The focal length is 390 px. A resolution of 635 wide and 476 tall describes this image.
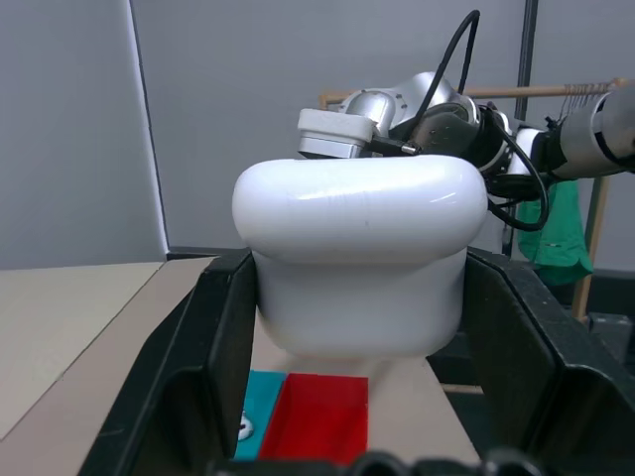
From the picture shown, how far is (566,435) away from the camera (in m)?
0.062

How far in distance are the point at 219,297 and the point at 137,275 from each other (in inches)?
25.71

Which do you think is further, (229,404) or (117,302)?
(117,302)

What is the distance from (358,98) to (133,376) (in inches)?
12.63

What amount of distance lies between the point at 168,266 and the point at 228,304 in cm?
67.2

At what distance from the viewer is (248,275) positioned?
3.55 inches

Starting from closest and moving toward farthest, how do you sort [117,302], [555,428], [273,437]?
[555,428] → [273,437] → [117,302]

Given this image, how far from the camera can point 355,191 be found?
7.8 centimetres

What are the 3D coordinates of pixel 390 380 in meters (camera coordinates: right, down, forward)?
(0.068, 0.132, 0.364)

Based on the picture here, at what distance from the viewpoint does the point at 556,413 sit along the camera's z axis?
0.062 meters

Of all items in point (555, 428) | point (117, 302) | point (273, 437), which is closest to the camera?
point (555, 428)

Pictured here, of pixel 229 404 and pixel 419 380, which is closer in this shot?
pixel 229 404

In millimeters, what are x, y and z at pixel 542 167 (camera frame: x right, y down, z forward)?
(207, -68, 355)

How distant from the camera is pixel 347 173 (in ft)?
0.263

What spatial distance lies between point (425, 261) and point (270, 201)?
35 millimetres

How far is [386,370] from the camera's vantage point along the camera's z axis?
1.242 ft

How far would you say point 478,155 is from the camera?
1.126 feet

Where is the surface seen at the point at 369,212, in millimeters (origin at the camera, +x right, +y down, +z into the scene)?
(10, -5, 77)

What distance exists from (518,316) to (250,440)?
11.41 inches

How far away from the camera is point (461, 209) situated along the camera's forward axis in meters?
0.076

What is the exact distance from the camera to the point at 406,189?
0.077 metres

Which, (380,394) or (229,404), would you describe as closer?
(229,404)

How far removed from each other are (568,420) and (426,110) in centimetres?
29.6
